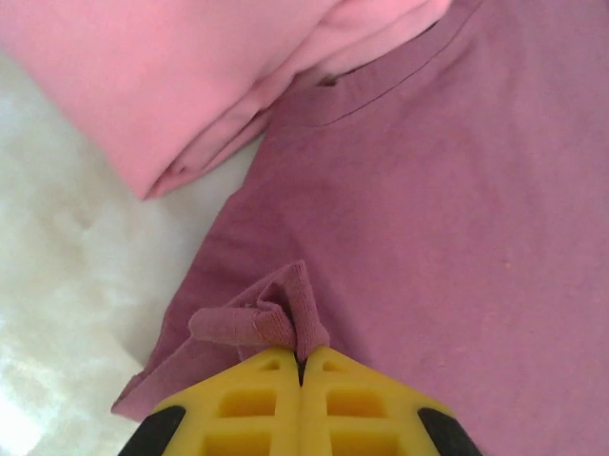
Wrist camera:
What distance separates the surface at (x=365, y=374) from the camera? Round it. 8 cm.
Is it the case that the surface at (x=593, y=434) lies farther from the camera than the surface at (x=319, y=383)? Yes.
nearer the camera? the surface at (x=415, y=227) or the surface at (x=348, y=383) The surface at (x=348, y=383).
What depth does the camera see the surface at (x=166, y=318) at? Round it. 15 cm.
